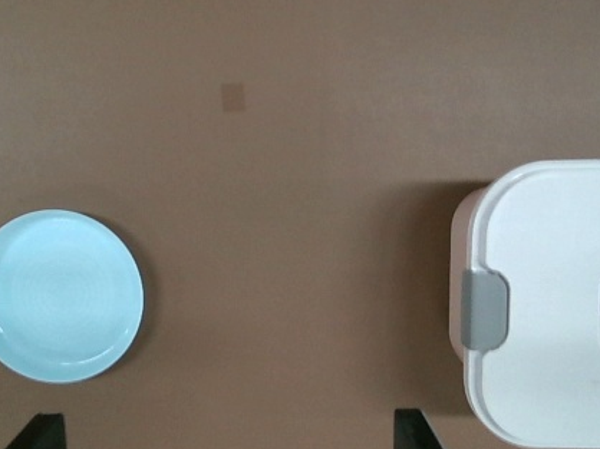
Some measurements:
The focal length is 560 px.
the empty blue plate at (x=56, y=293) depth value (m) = 0.59
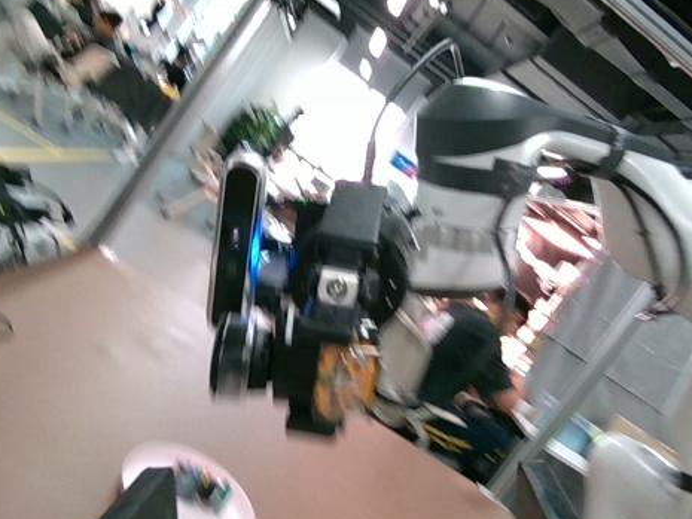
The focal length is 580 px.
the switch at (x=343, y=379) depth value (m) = 0.35
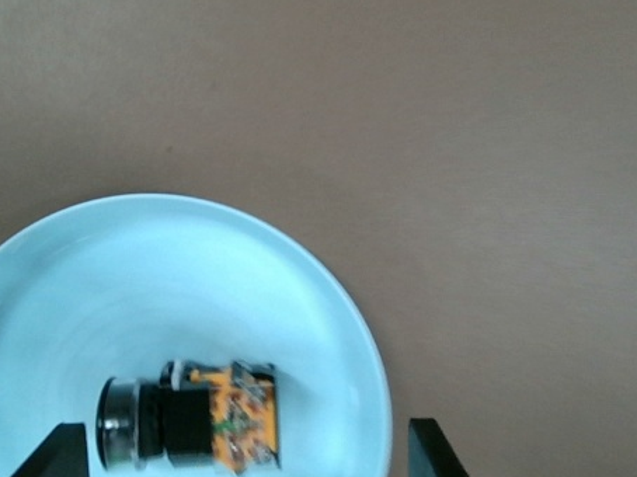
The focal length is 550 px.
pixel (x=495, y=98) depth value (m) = 0.23
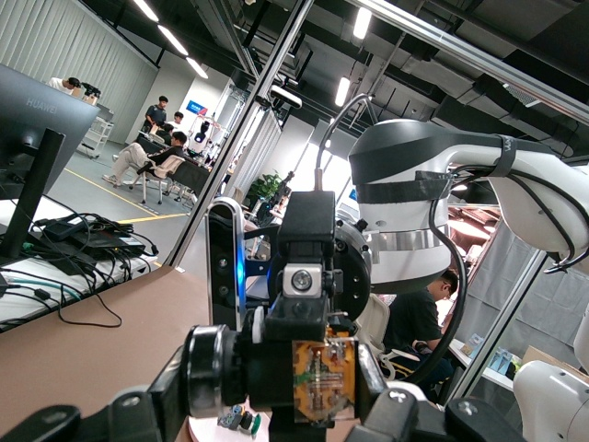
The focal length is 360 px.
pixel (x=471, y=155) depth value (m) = 0.41
